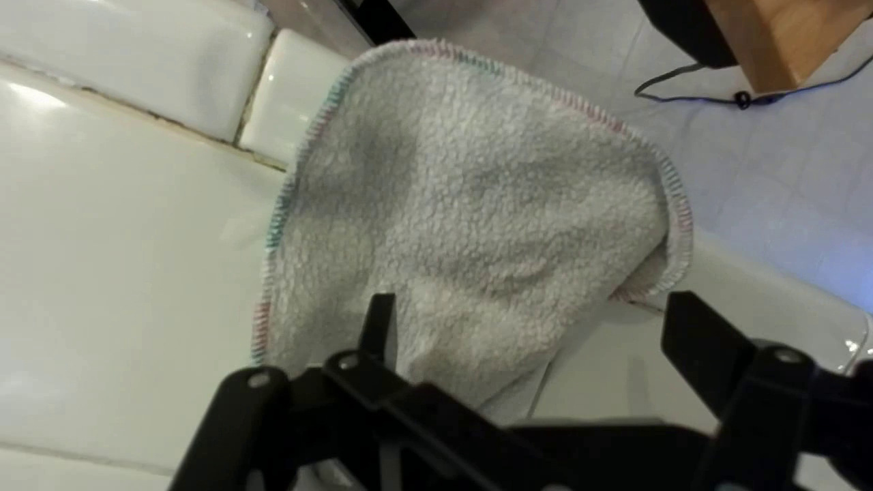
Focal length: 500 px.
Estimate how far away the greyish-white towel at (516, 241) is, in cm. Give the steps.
Actual size ≈ 14.7 cm
Edges: (282, 189), (681, 279)
Size in the image = √((681 - 282)² + (279 - 189)²) = 409 px
Depth = focal length × actual size / size in the image = 500 × 14.7 / 409 = 18.0 cm
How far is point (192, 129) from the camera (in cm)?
15.4
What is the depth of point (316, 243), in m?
0.165
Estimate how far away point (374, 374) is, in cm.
10.9
